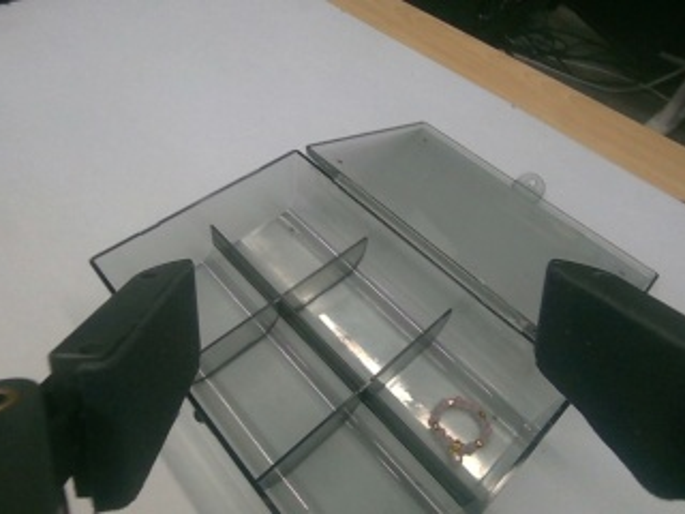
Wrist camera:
(1) How far does point (397, 135) lie from the point of view of this shot?
a: 0.35 meters
b: 0.19 meters
Solution: a
(2) I'm wondering how far point (230, 345) is from point (48, 251).
a: 0.13 meters
b: 0.08 meters
Solution: a
(3) Is point (606, 69) nearer to the point the photo was taken from than point (48, 251)?
a: Yes
b: No
Solution: b
(4) Who's farther from the camera here, point (427, 268) or point (570, 76)?
a: point (427, 268)
b: point (570, 76)
Solution: b
